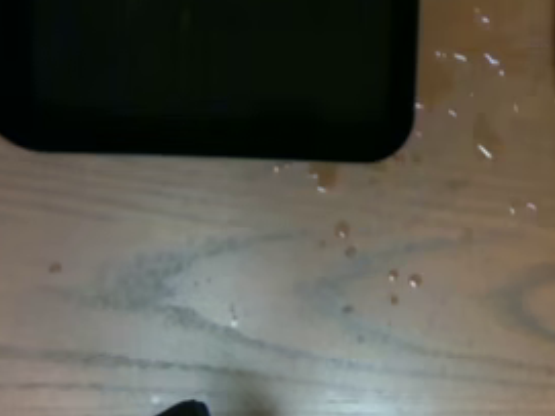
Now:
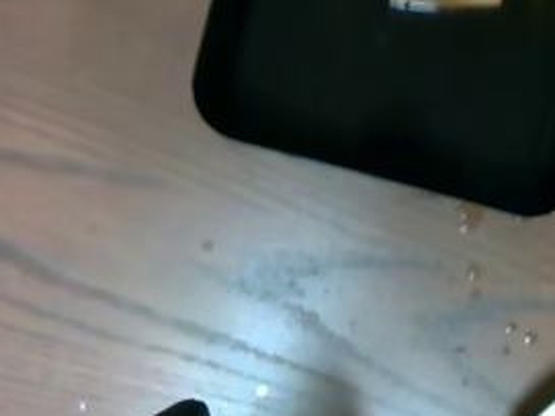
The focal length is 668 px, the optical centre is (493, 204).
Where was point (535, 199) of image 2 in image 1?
[378, 144]
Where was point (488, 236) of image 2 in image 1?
[347, 191]
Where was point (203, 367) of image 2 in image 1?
[87, 392]
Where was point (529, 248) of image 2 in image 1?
[391, 195]
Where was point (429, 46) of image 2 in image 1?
[236, 14]
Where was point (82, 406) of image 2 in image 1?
out of view
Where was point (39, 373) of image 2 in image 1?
out of view
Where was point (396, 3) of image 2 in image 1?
out of view
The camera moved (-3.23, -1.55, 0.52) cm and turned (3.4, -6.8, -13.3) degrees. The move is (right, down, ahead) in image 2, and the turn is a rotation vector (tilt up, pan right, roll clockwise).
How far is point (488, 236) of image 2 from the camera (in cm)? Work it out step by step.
Match in image 1: (347, 191)
Lens distortion: small
With the camera's turn undone = (347, 191) rotated by (-3.4, 6.8, 13.3) degrees = (430, 207)
Disparity in x = 430 − 488 = -58 px
Pixels from centre = 430 − 493 = -63 px
Depth = (focal length × move right − pixels from centre × move ahead) ÷ disparity = (668 × (-3.23) − (-63) × 0.52) ÷ (-58) = (-2157.64 − (-32.76)) ÷ (-58) = -2124.88 ÷ (-58) = 36.6 cm
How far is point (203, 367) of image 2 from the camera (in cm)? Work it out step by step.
Match in image 1: (87, 392)
Lens distortion: too large to triangulate
Depth by eye ≈ 35.1 cm
